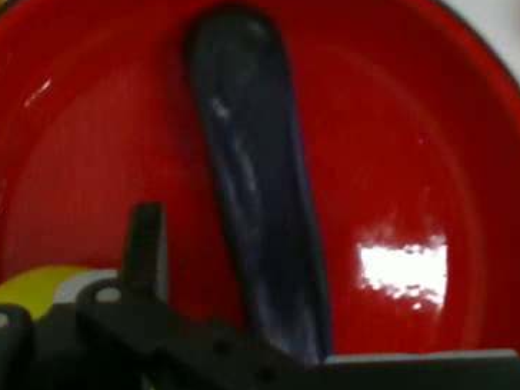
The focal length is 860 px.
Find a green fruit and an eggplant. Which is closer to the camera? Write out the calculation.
Green fruit: pixel (43, 286), depth: about 25.9 cm
Eggplant: pixel (255, 179), depth: about 29.3 cm
Depths: 25.9 < 29.3
Closer to the camera: green fruit
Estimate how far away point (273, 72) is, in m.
0.30
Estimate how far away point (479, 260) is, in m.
0.32
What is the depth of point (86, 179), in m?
0.32
